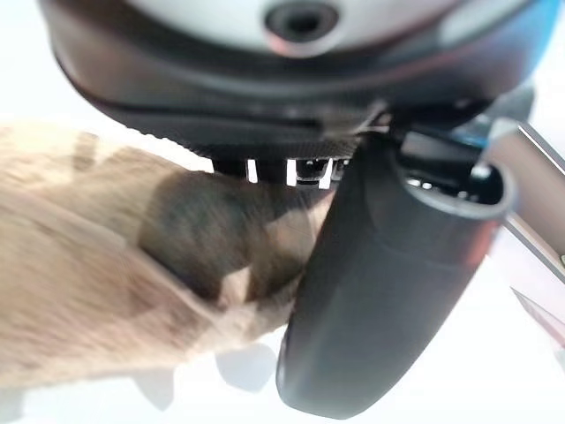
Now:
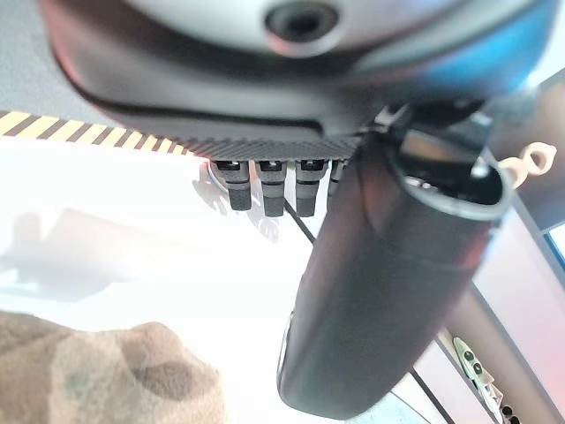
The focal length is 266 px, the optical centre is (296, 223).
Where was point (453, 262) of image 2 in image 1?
on the gripper
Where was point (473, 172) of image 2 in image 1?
on the gripper
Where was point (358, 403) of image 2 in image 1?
on the gripper
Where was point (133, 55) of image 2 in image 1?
on the gripper
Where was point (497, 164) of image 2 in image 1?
on the gripper
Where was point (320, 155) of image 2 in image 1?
on the gripper
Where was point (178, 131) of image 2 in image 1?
on the gripper
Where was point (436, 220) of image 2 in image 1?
on the gripper
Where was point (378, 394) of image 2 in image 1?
on the gripper
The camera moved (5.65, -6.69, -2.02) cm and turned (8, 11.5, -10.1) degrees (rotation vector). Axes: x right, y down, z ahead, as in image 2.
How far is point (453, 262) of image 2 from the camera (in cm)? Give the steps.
In image 1: it moves with the camera, so can't triangulate
Depth: about 5.2 cm
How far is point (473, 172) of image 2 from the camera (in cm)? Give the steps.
In image 1: it moves with the camera, so can't triangulate
Depth: about 5.3 cm
